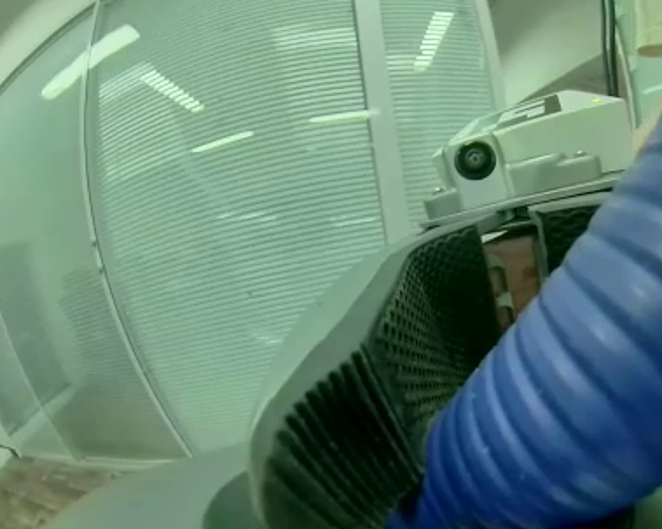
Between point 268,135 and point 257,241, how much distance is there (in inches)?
15.32

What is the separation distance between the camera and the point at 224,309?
42.86 inches

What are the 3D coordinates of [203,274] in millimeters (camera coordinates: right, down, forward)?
(-518, 36, 1089)

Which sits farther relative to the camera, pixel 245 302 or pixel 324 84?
pixel 245 302

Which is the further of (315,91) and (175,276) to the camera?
(175,276)

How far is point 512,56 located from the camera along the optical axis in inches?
89.26

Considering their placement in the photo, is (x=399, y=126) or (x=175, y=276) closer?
(x=399, y=126)

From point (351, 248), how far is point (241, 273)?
43.5 cm

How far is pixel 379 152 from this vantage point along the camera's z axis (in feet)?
2.998

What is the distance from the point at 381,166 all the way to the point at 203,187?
680 mm

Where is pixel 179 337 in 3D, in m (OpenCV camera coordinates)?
(-0.692, 0.308, 1.156)

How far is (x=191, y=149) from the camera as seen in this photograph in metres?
1.013

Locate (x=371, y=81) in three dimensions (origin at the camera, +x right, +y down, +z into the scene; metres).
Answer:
(0.107, -0.673, 0.873)

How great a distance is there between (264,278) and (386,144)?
67.0 centimetres

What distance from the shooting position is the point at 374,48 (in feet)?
2.775

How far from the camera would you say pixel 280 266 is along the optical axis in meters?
1.027

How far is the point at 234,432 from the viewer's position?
3.953 ft

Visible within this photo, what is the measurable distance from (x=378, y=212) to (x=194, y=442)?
1495mm

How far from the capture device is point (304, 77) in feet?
2.972

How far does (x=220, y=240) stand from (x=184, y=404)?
84.3 centimetres

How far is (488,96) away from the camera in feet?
2.736
